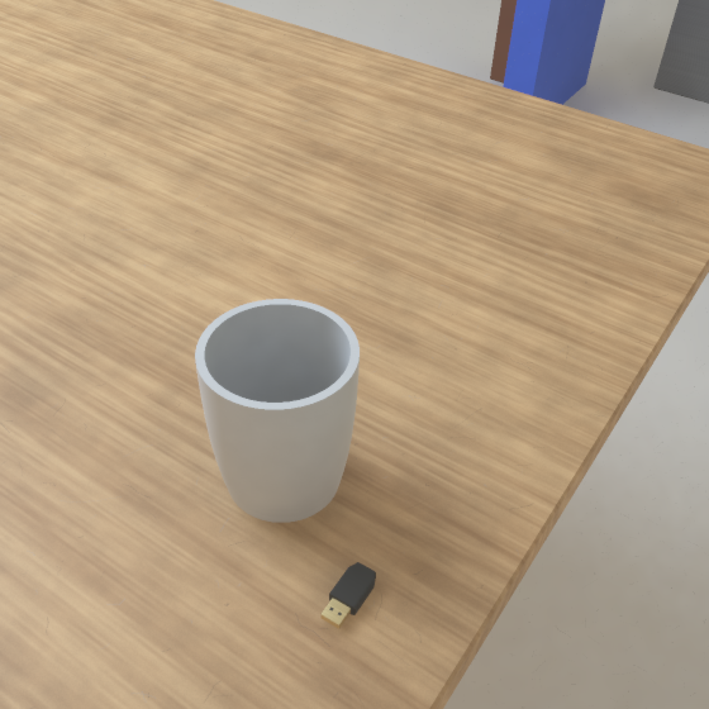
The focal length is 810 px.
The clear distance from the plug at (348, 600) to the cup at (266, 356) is 1.7 in.
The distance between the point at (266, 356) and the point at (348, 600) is 6.0 in.
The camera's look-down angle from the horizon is 43 degrees.
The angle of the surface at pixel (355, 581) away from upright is 90 degrees.
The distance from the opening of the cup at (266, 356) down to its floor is 4.0 in.
